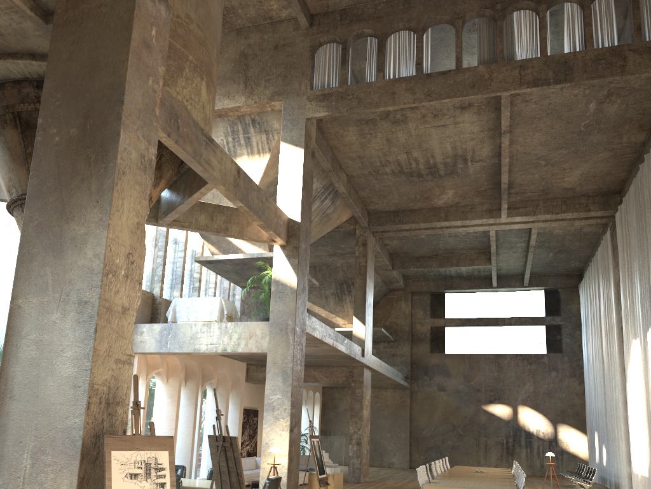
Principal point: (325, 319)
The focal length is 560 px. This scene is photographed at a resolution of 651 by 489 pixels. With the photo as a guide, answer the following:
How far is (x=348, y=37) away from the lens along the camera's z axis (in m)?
13.2

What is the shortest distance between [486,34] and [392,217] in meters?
7.86

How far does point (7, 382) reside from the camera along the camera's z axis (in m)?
5.45

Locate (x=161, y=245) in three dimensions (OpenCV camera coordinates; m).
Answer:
(-4.51, -2.05, 15.34)

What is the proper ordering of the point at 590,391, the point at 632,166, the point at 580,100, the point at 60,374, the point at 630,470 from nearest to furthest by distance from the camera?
the point at 60,374, the point at 580,100, the point at 632,166, the point at 630,470, the point at 590,391

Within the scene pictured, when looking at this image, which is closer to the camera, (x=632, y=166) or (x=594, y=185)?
(x=632, y=166)

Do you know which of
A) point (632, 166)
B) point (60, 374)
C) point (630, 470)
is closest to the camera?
point (60, 374)

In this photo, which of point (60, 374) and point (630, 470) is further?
point (630, 470)

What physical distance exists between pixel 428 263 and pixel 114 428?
20544mm

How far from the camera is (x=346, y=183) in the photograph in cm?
1714

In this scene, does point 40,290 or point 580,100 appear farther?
point 580,100

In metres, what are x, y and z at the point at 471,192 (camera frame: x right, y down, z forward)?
(4.71, -4.11, 18.03)

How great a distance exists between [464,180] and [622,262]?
527 centimetres

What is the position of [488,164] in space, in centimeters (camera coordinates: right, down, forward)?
(471, -448, 1613)

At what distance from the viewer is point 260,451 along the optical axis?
848 inches

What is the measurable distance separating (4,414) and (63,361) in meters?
0.80

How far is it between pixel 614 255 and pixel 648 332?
18.5 ft

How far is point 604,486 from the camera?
21.4 meters

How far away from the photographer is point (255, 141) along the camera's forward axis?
1429 cm

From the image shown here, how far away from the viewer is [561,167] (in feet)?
52.8

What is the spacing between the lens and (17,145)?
819 centimetres

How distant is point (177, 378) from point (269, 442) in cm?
487

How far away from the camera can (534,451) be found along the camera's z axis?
2559 centimetres
